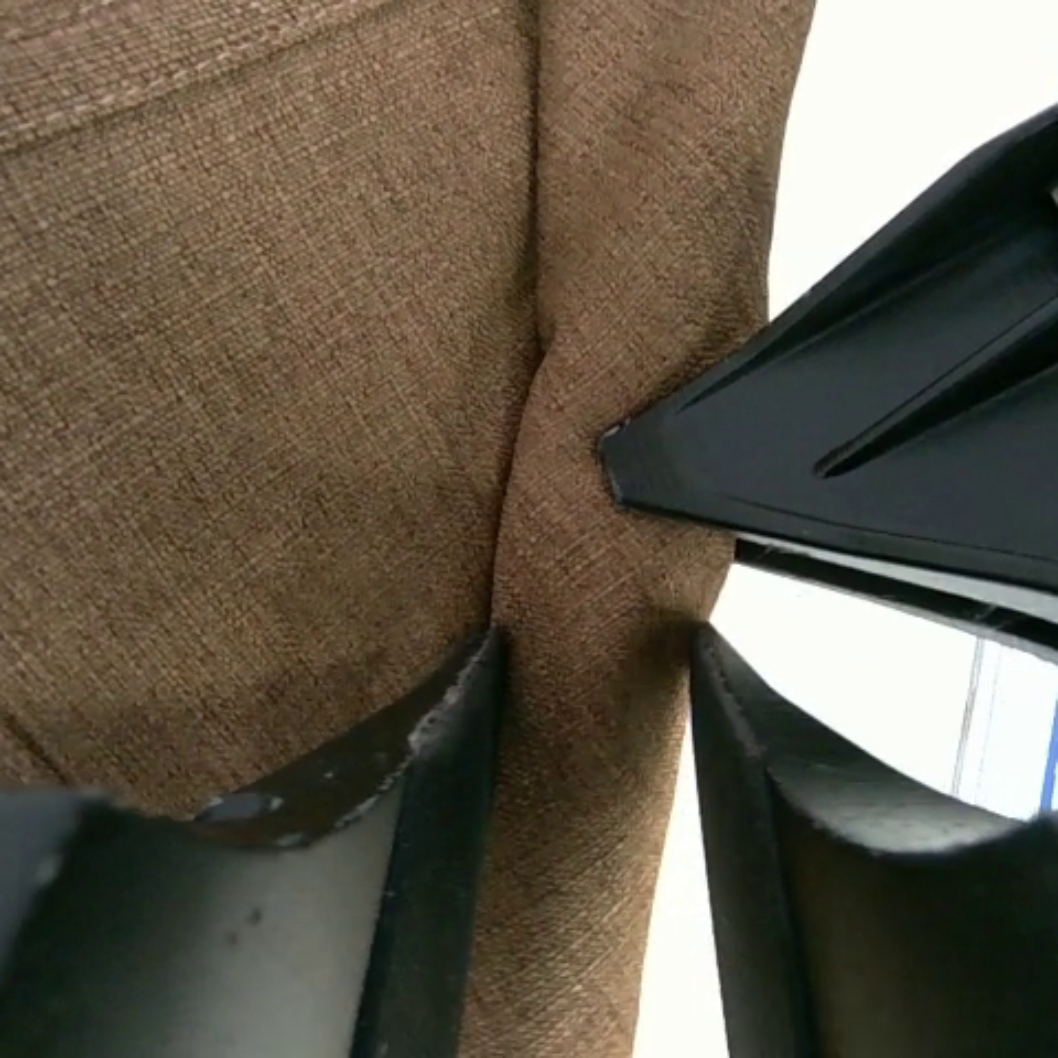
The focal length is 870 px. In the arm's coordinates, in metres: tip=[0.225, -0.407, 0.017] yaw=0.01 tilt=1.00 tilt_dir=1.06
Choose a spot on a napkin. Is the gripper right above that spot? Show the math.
Napkin: pixel (208, 397)
Going straight down, the gripper lands at: (576, 647)
Error right in the picture ≈ -0.058 m
Error up in the picture ≈ 0.041 m
Picture right, in the arm's axes = (cos(yaw), sin(yaw)) = (cos(0.01), sin(0.01)) = (1.000, 0.010)
Picture up, in the arm's axes = (-sin(yaw), cos(yaw)) = (-0.010, 1.000)
Move = error right × picture right + error up × picture up = -0.058 × (1.000, 0.010) + 0.041 × (-0.010, 1.000) = (-0.058, 0.040) m
Target = tip + move = (0.225, -0.407) + (-0.058, 0.040) = (0.167, -0.367) m
Distance to move = √((-0.058)² + 0.040²) = 0.070 m
Lined up (within 0.02 m)? 0.070 ≥ 0.02, so no
